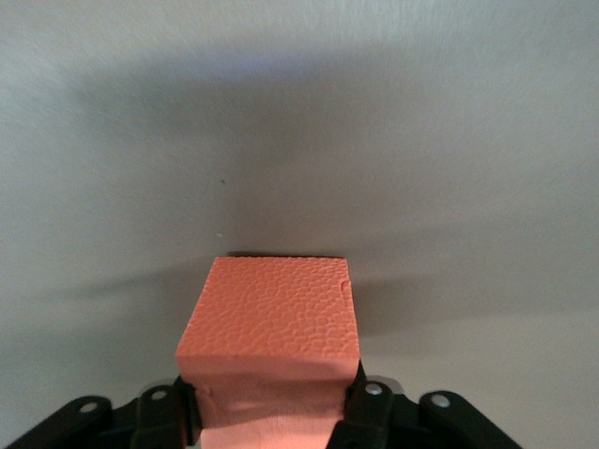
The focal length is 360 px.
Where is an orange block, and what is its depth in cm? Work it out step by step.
Position in the image: (269, 351)
Opposite edges: (176, 353), (358, 353)
Size in the image = 358 − 176 = 182 px
True size ≈ 6.0 cm
Distance = focal length × true size ÷ size in the image = 360 × 6.0 ÷ 182 = 11.9 cm
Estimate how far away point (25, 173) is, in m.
0.16
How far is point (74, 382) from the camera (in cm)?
21.7
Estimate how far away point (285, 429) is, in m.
0.13
